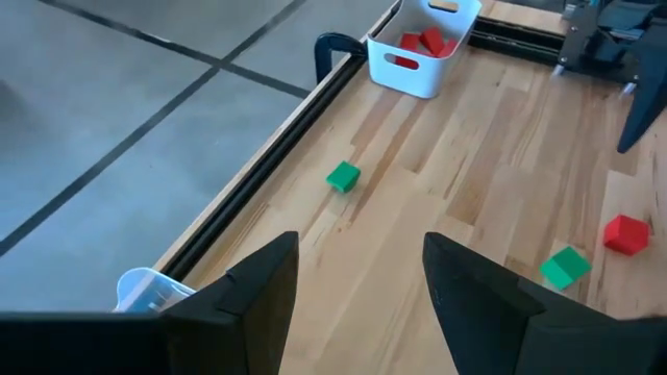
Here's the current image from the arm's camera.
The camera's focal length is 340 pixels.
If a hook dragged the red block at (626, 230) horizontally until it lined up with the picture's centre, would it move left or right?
left

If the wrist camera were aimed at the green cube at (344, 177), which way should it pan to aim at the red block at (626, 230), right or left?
right

